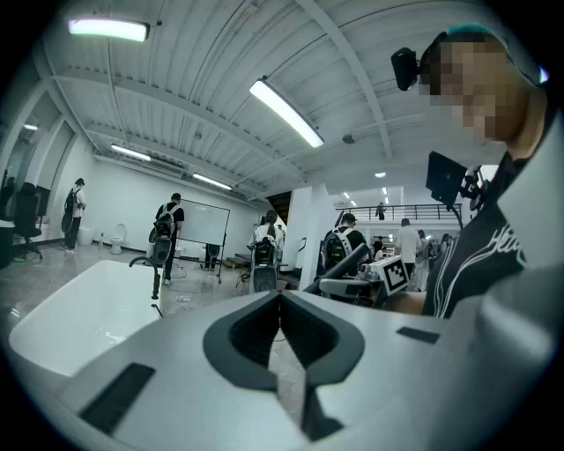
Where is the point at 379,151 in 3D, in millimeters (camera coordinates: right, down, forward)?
(1700, -1265, 1793)

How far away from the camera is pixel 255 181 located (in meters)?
3.955

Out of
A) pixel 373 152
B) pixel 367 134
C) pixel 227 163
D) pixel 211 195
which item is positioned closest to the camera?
pixel 367 134

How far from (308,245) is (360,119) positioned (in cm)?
230.8

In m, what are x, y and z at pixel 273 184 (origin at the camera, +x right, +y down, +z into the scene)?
(-0.185, -1.227, 3.850)

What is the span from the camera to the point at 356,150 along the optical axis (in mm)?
1939

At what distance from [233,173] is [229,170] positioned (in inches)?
6.26

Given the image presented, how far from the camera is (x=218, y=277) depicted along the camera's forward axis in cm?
275.6

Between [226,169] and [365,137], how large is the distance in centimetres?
330.1

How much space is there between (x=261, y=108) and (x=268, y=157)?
0.910 meters

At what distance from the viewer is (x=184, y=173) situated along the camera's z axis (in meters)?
3.678

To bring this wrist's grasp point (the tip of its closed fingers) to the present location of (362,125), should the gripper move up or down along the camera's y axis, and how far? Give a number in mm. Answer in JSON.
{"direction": "up", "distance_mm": 1451}

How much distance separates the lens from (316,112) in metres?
1.410

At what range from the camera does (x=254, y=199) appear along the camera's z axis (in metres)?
4.989

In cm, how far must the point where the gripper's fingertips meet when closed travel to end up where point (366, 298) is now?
22.5

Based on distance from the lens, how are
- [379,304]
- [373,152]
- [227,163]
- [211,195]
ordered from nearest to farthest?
[379,304] < [373,152] < [227,163] < [211,195]

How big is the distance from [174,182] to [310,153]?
13.793 feet

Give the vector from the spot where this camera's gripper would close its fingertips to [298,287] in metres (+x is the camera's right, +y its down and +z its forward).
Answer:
(0.379, 1.251, 2.528)

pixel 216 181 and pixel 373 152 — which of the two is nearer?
pixel 373 152

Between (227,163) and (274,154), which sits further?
(227,163)

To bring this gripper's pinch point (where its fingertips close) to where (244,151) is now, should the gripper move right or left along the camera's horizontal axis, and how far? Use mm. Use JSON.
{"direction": "left", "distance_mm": 747}

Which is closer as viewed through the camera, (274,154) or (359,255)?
(359,255)

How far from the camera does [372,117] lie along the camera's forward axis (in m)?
1.227

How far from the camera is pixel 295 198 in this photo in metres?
3.572

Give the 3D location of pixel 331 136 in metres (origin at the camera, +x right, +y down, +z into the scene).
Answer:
(0.817, -1.401, 1.792)

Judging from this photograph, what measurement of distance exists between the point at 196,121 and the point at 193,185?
257.6cm

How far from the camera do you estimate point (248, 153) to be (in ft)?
8.556
